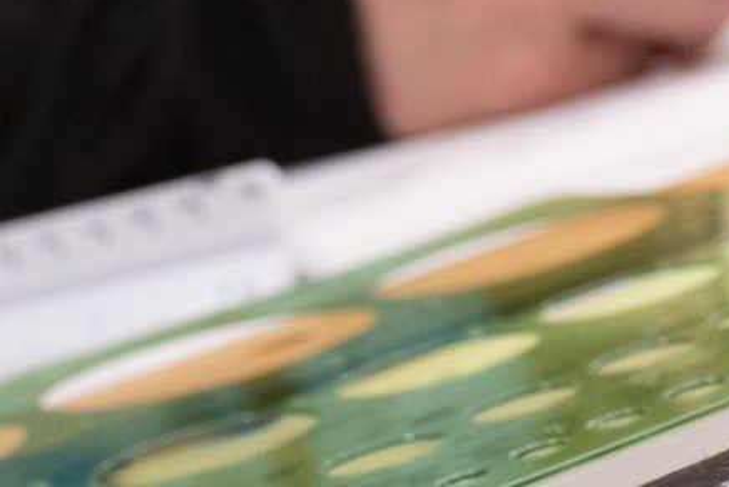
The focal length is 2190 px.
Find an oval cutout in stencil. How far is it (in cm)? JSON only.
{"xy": [203, 360], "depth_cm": 22.3}
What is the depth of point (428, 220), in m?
0.25
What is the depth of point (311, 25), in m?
0.30
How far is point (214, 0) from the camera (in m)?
0.30
